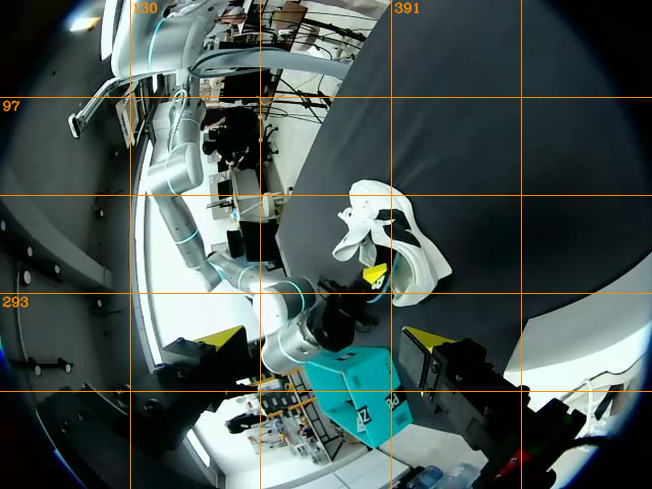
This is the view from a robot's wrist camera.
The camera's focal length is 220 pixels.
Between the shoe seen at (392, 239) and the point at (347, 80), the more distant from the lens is the point at (347, 80).
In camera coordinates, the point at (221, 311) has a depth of 291.8 cm.
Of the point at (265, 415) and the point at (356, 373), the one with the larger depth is the point at (265, 415).
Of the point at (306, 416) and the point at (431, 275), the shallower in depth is the point at (431, 275).
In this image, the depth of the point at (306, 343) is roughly 38.9 cm.
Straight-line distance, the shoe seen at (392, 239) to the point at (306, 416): 309.8 cm.
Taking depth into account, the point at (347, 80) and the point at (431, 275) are 51.9 cm apart.
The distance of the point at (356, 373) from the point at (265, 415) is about 269.1 cm.
